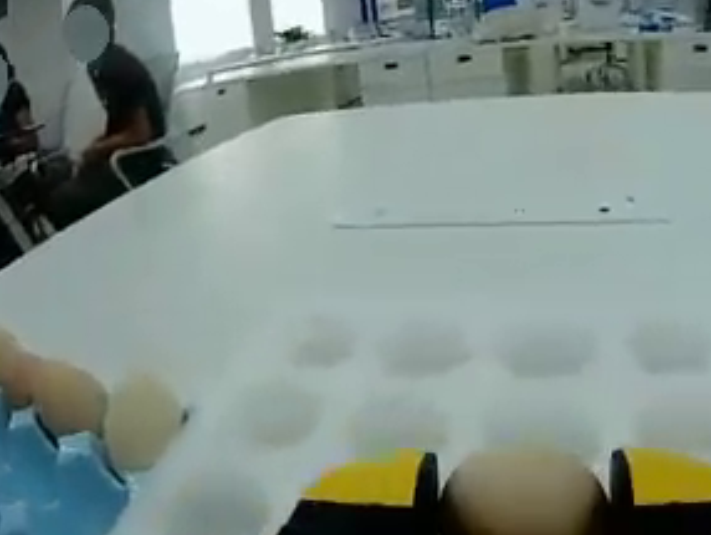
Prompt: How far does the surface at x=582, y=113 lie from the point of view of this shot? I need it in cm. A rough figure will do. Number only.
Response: 69

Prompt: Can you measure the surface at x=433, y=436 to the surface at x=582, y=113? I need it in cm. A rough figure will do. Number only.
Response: 66

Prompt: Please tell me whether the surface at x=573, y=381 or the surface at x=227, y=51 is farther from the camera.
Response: surface at x=227, y=51

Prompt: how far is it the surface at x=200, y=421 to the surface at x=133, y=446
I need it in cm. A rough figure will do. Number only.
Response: 3

